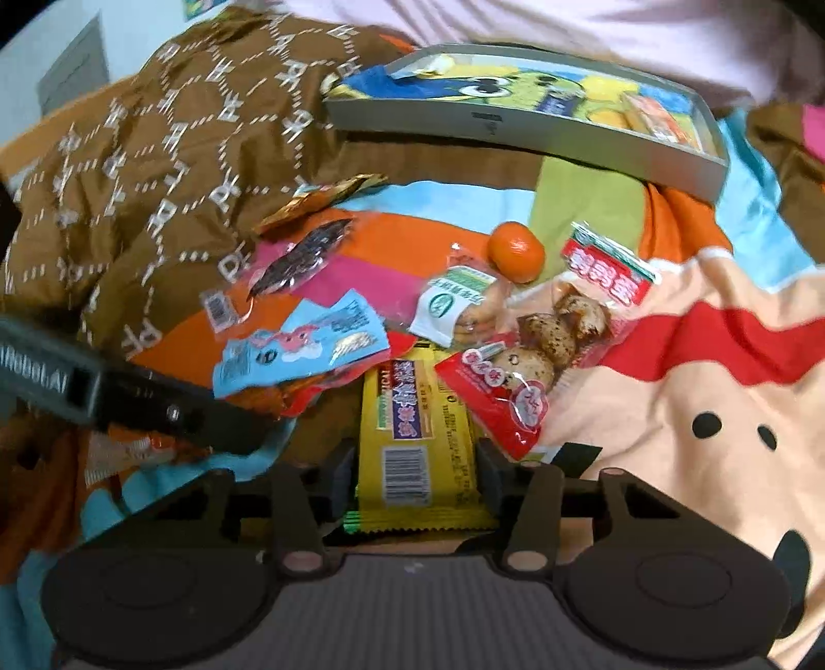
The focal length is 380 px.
Towing the round orange at (514,250) and the yellow snack packet at (416,454) away from the lens together, is the round orange at (514,250) the trailing one?
no
In a depth visualization where nearer surfaces are drawn brighter, which would appear darker, the round orange at (514,250) or the yellow snack packet at (416,454)?
the round orange
Would the right arm have the shorter reach to the grey tray at (697,173), if arms stood at the photo's left and right edges?
yes
